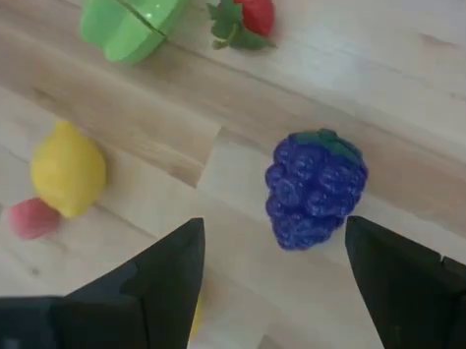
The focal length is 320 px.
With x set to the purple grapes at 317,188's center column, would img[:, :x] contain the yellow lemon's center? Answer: yes
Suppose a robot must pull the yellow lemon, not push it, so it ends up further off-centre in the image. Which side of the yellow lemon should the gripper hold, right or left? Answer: left
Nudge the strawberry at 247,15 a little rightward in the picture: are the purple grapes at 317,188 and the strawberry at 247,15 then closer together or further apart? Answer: closer together
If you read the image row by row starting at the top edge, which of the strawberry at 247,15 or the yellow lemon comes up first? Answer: the strawberry
